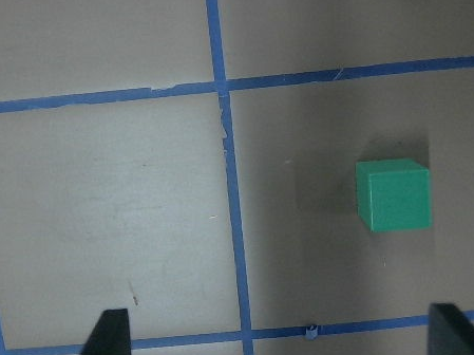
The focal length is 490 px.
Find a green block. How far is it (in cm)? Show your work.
Pixel: (393, 187)
Endpoints: (391, 160), (395, 230)
Span in the image = √((395 − 391)² + (230 − 160)²) = 70 px
Real span ≈ 5.9 cm
Distance from the camera = focal length × real span ÷ span in the image = 490 × 5.9 ÷ 70 = 41.3 cm
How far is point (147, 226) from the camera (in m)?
0.454
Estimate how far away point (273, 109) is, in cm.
43.6
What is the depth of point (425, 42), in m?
0.425
